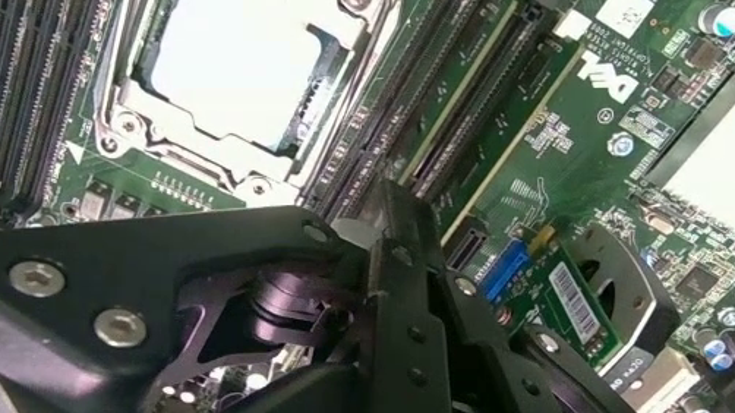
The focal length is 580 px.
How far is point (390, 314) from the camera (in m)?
0.099
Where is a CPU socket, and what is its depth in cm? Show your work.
Location: (254, 31)
Edges: (115, 18), (365, 84)
Size in pixels = √((365 − 115)² + (84 − 18)²) = 259 px
True size ≈ 7.8 cm
Depth = focal length × true size ÷ size in pixels = 580 × 7.8 ÷ 259 = 17.5 cm
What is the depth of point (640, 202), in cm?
19.8
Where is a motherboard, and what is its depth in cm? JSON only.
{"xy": [592, 76], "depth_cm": 18.0}
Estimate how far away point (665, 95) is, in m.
0.182
